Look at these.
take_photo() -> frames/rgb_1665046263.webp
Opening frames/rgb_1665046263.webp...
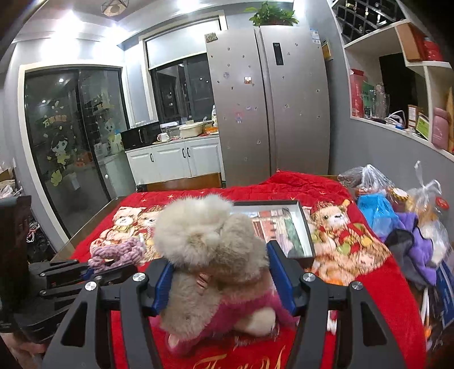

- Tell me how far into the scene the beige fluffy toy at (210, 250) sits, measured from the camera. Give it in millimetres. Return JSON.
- {"value_mm": 94}
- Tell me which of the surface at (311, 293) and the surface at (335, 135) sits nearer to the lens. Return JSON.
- {"value": "surface at (311, 293)"}
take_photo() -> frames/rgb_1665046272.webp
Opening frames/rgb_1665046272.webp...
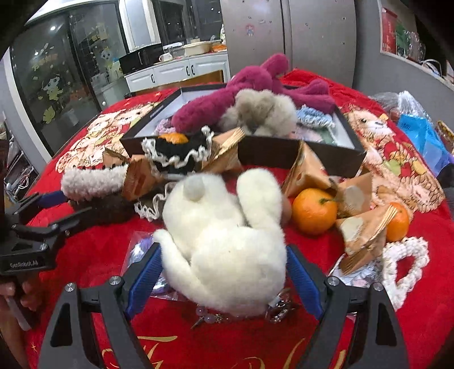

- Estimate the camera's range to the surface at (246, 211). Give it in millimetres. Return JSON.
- {"value_mm": 108}
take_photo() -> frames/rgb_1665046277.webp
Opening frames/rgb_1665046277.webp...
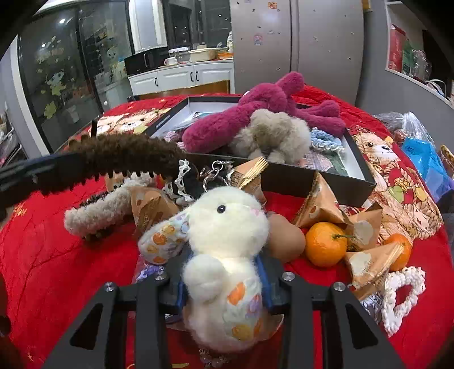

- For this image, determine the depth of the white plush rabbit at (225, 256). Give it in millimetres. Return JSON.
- {"value_mm": 90}
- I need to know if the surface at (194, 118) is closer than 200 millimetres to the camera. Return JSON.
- {"value": false}
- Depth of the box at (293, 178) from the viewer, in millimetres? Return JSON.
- {"value_mm": 162}
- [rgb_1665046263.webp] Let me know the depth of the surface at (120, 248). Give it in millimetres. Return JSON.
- {"value_mm": 168}
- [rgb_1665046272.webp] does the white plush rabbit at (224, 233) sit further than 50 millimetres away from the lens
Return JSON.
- {"value": true}
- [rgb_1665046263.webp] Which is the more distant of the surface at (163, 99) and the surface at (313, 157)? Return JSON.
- {"value": "surface at (163, 99)"}
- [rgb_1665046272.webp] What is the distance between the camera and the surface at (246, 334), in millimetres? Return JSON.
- {"value_mm": 88}
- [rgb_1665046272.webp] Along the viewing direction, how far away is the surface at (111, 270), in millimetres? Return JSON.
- {"value_mm": 128}
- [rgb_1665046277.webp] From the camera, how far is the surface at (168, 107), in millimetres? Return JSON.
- {"value_mm": 405}
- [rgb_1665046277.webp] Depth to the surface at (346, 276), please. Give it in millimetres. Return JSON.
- {"value_mm": 112}
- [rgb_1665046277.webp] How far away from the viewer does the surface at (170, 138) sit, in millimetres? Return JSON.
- {"value_mm": 238}
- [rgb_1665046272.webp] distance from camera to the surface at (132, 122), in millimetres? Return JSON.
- {"value_mm": 340}
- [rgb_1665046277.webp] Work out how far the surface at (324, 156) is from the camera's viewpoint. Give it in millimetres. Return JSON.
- {"value_mm": 214}
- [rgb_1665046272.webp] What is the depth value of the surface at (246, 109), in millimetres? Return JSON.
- {"value_mm": 178}
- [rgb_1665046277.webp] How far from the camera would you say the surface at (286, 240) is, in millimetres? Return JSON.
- {"value_mm": 121}
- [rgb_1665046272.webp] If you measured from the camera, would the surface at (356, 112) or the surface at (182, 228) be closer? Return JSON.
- {"value": "surface at (182, 228)"}
